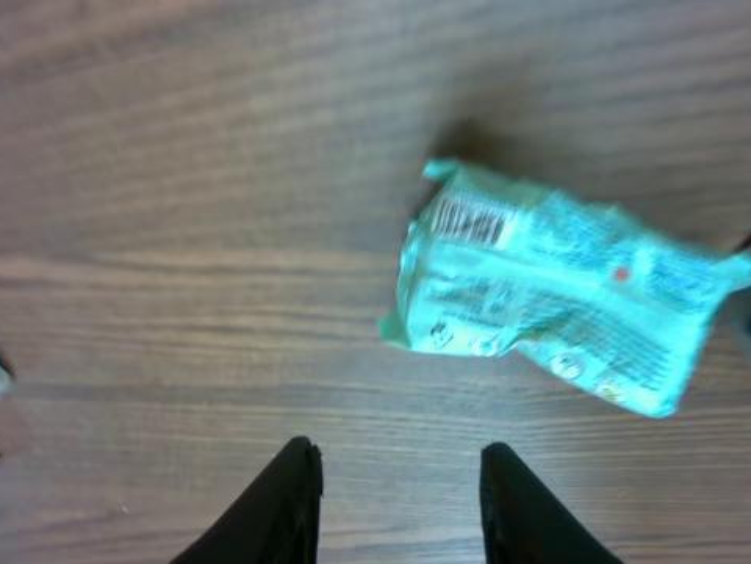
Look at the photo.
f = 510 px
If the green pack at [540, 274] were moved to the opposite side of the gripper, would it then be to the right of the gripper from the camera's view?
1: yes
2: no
2
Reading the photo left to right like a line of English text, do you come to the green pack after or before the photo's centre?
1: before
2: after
2
